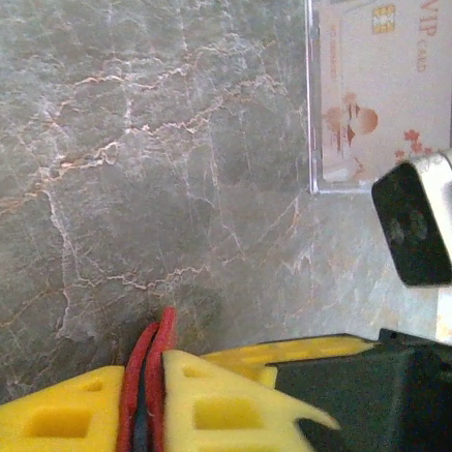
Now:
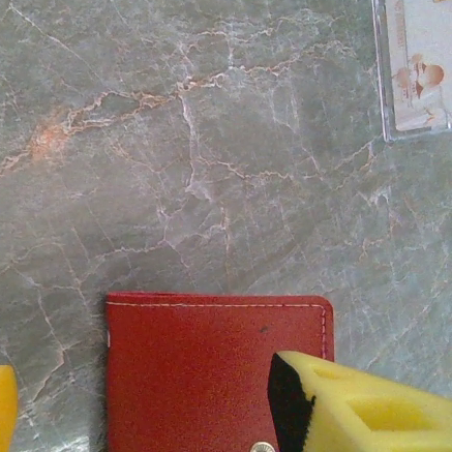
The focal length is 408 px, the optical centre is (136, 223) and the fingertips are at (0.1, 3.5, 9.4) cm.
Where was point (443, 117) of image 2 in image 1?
[373, 171]
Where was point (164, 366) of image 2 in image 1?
out of view
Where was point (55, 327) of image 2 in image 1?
out of view
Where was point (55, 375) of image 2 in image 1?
out of view
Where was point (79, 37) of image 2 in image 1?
out of view
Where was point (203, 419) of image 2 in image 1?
out of view
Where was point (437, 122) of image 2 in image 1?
[366, 176]
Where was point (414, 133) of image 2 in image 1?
[341, 186]
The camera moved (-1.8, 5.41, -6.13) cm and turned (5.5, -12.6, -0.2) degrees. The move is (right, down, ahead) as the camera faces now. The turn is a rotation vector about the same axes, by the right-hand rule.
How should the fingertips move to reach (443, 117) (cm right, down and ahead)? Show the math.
Match in image 1: (373, 171)
Lens distortion: small
Without the rotation = (373, 171) rotated by (-5.5, 12.6, 0.2) degrees = (510, 206)
Shift in y = 206 − 117 = 89 px
Pixels from centre = 206 − 223 = -17 px
Depth = (focal length × move down − pixels from centre × move ahead) / shift = (408 × 5.41 − (-17) × (-6.13)) / 89 = (2207.28 − 104.21) / 89 = 2103.07 / 89 = 23.6 cm
Right of the camera ≈ 17.9 cm
Down from the camera ≈ -6.2 cm
Offset = (right, down, depth) − fingertips = (17.9, -6.2, 23.6) − (0.1, 3.5, 9.4) = (17.8, -9.7, 14.2) cm
If I closed now, would that point be between the fingertips? no
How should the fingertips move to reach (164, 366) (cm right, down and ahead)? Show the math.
Match in image 1: out of view, so can't triangulate
Estimated depth ≈ 13.9 cm
Right of the camera = (x − centre x) × depth / focal length = (164 − 136) × 13.9 / 408 = 1.0 cm
Down from the camera = (y − centre y) × depth / focal length = (366 − 223) × 13.9 / 408 = 4.9 cm
Offset = (right, down, depth) − fingertips = (1.0, 4.9, 13.9) − (0.1, 3.5, 9.4) = (0.9, 1.4, 4.5) cm
If I closed now, would that point be between the fingertips? no
